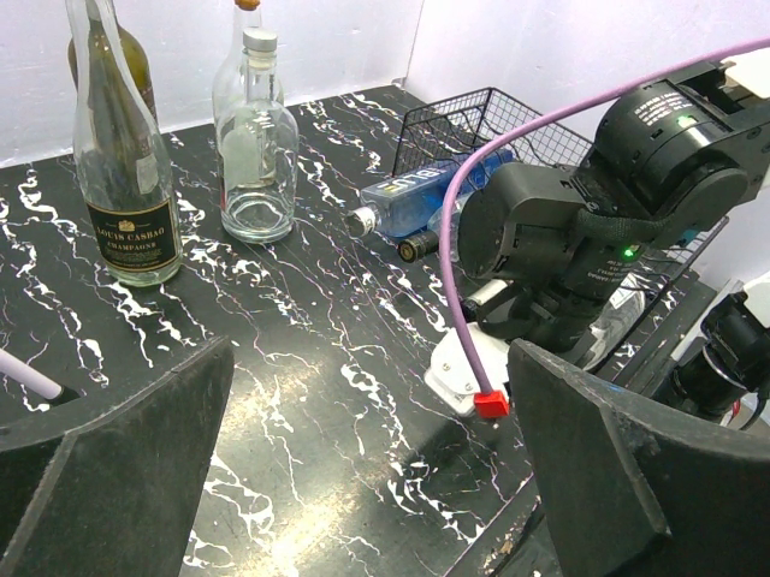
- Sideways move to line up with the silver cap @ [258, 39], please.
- left 11.3 cm
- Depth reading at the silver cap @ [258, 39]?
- roughly 44.9 cm
